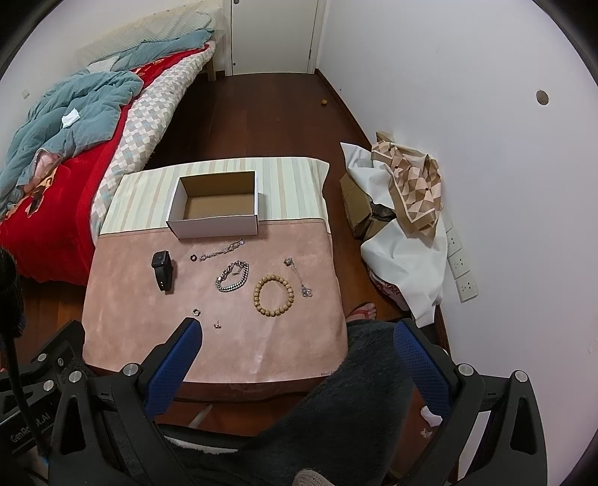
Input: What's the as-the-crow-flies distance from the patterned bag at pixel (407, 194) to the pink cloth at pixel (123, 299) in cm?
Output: The actual distance between the patterned bag at pixel (407, 194) and the pink cloth at pixel (123, 299) is close to 98.1cm.
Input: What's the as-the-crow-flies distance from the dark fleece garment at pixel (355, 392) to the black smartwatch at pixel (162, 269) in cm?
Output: The actual distance between the dark fleece garment at pixel (355, 392) and the black smartwatch at pixel (162, 269) is close to 38.8cm.
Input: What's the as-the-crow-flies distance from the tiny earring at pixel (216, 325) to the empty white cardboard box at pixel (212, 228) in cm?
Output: The actual distance between the tiny earring at pixel (216, 325) and the empty white cardboard box at pixel (212, 228) is close to 18.8cm.
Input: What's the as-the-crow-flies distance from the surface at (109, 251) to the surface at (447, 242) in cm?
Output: The actual distance between the surface at (109, 251) and the surface at (447, 242) is close to 108.3cm.
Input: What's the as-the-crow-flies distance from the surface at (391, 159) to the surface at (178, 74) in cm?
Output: The actual distance between the surface at (391, 159) and the surface at (178, 74) is close to 123.5cm.
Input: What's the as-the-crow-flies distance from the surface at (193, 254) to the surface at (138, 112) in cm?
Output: The actual distance between the surface at (193, 254) and the surface at (138, 112) is close to 73.9cm.
